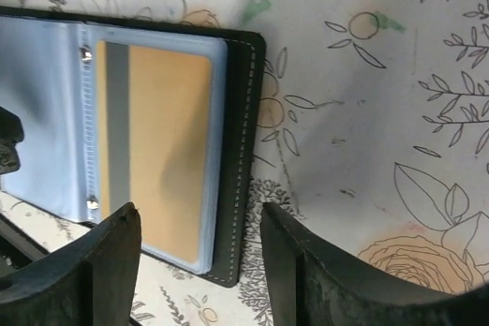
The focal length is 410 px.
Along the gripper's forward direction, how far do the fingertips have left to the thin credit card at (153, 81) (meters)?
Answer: 0.039 m
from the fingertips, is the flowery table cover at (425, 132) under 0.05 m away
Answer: No
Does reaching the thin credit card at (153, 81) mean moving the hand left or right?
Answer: Left
